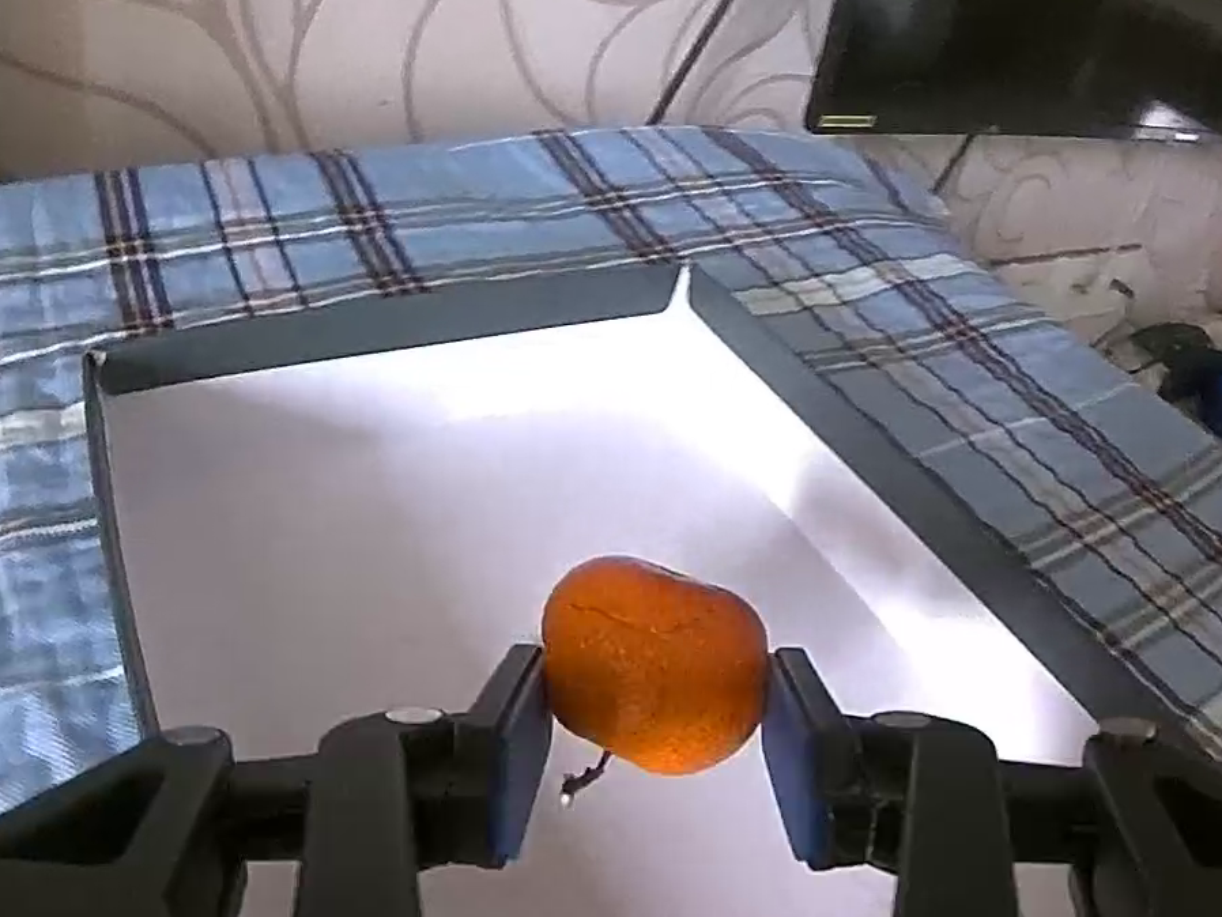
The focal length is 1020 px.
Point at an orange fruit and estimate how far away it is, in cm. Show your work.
Pixel: (649, 659)
Edges: (620, 756), (682, 576)
Size in pixels = √((682 − 620)² + (756 − 576)²) = 190 px
True size ≈ 2.7 cm
Depth = focal length × true size / size in pixels = 1020 × 2.7 / 190 = 14.5 cm
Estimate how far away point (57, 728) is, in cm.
17.8
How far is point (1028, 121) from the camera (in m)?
0.680
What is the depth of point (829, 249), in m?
0.407
